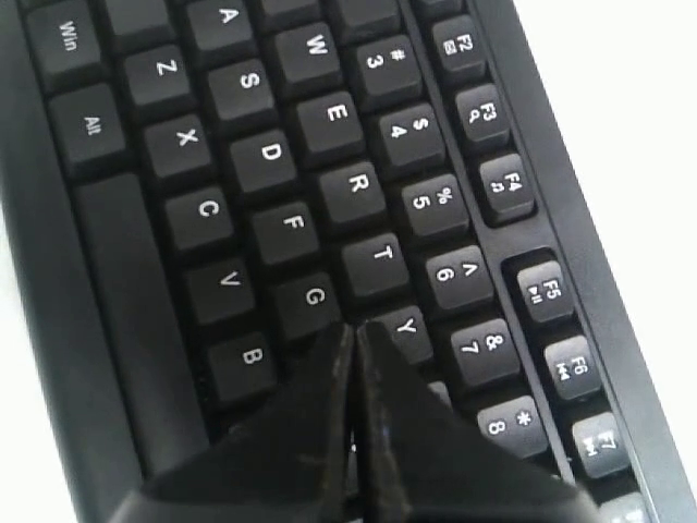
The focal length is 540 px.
Move the end effector until it points at the keyboard at pixel (235, 177) — how far in each direction, sideways and vertical?
=> 29 millimetres to the left, then 41 millimetres up
